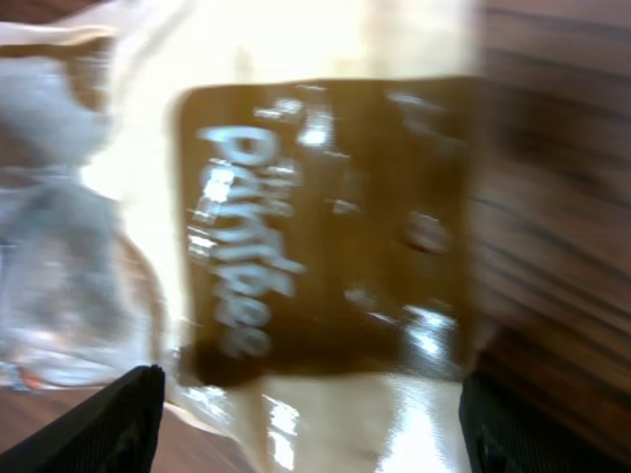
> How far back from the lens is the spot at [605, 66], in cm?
It's roughly 7.9 centimetres from the lens.
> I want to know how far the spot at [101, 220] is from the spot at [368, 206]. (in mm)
About 84 millimetres, straight-line.
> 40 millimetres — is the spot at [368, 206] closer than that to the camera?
No
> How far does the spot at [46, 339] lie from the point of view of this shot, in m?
Depth: 0.140 metres.
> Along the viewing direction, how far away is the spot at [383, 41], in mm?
93 millimetres.
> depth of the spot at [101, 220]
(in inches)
5.1 inches or so.
